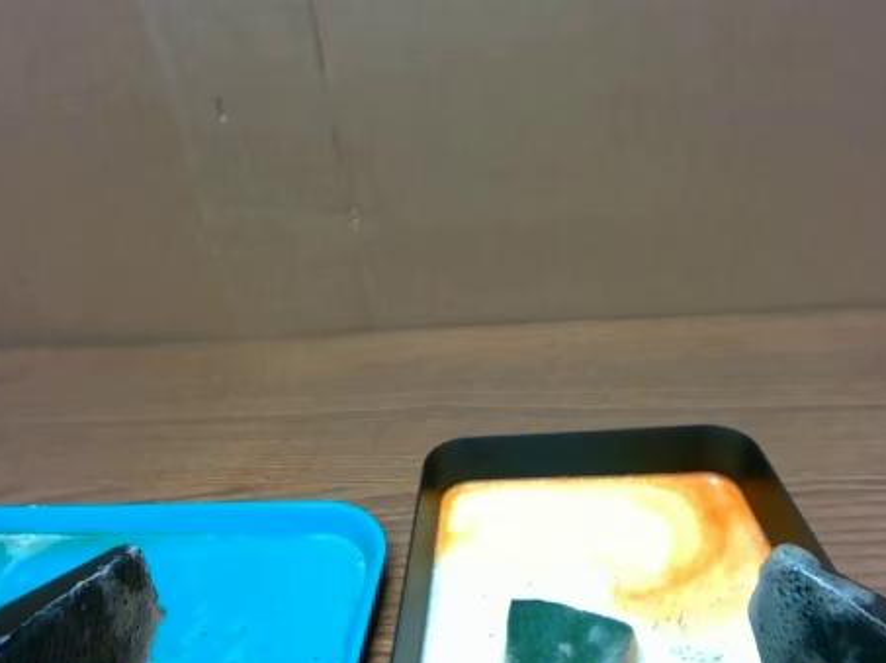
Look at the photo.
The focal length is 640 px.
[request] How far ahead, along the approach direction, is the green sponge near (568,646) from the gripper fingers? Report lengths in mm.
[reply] 112 millimeters.
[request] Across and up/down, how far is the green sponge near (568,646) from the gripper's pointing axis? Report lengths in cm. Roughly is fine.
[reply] Right: 5 centimeters, then down: 15 centimeters.
